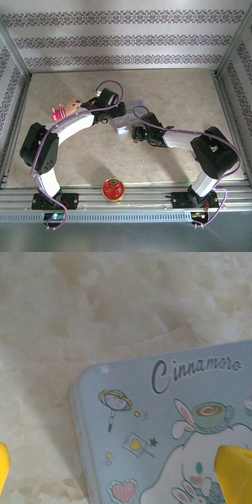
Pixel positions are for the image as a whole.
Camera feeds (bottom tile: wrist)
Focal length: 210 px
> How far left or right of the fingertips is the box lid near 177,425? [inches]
Right: 1.8 in
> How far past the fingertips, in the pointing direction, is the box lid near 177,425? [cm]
4.4 cm
